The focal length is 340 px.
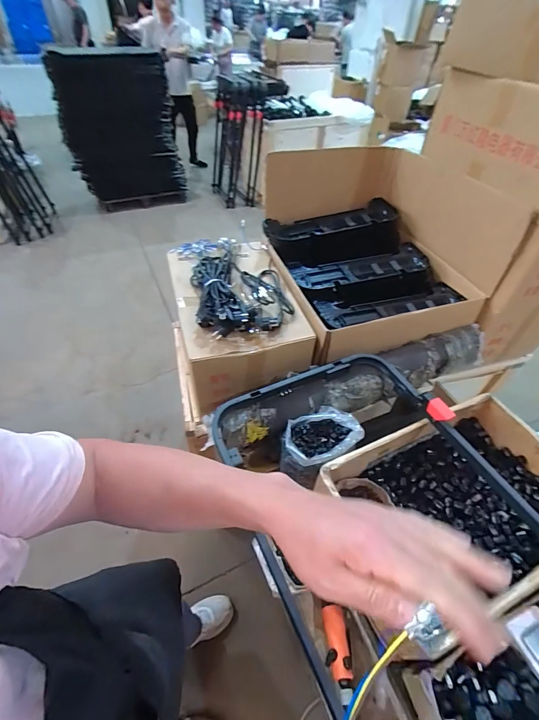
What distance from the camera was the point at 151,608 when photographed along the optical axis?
62.4cm

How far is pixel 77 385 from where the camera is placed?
6.585 ft

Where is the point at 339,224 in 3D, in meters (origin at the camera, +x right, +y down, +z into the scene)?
(0.244, -0.470, 1.190)

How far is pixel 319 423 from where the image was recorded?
84.0cm

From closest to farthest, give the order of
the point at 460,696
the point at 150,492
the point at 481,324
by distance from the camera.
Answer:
1. the point at 150,492
2. the point at 460,696
3. the point at 481,324

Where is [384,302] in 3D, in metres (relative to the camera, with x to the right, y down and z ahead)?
(0.361, -0.181, 1.078)

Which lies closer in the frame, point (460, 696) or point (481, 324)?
point (460, 696)

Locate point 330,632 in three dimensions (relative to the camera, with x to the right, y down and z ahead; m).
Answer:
(0.123, 0.551, 0.695)

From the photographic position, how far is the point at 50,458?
33.4 cm

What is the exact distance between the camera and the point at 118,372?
208.7cm

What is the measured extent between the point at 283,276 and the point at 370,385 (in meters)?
0.446

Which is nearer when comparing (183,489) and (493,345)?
(183,489)

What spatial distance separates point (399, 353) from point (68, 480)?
0.868 m

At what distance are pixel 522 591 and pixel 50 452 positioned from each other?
0.775m

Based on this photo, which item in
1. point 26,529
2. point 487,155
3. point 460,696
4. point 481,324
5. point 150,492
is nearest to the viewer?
point 26,529

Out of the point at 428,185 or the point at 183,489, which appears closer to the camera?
the point at 183,489

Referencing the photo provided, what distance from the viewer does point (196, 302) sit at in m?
1.019

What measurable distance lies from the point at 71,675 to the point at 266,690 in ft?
3.592

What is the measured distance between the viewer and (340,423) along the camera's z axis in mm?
835

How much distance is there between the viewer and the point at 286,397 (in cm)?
86.8

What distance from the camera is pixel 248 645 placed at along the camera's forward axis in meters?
1.187

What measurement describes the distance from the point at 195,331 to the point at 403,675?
0.851 metres

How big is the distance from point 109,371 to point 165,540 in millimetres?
1098
